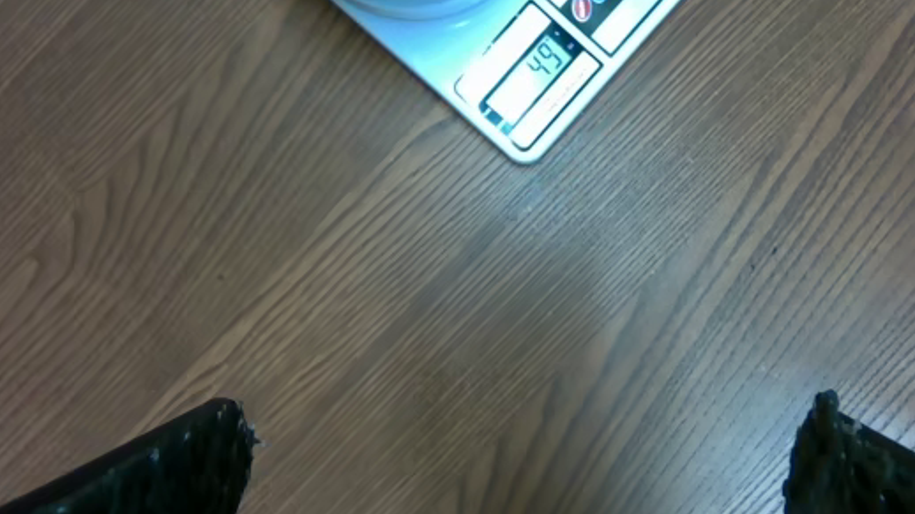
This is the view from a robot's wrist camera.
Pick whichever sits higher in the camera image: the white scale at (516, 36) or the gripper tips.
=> The white scale at (516, 36) is higher in the camera image.
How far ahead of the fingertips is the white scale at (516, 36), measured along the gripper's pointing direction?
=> Roughly 26.6 cm ahead of the tips.
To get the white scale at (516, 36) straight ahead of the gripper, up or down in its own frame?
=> Move up.
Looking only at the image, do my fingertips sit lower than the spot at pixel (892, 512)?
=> No.
